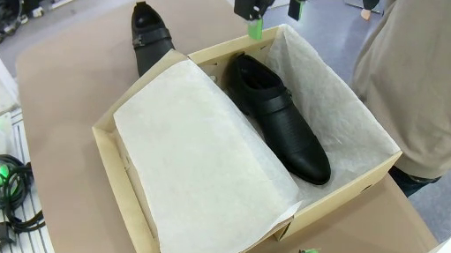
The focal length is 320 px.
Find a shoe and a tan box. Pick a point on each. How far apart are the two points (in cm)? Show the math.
Shoe: at (259, 92), depth ≈ 49.4 cm
Tan box: at (213, 59), depth ≈ 50.3 cm
Difference across the image ≈ 9.1 cm
Depth difference = 50.3 - 49.4 = 0.9 cm
Total distance = √(difference across the image² + depth difference²) = √(9.1² + 0.9²) = 9.1 cm
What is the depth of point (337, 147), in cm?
50.0
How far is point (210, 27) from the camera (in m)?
0.727
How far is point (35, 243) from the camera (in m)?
0.583
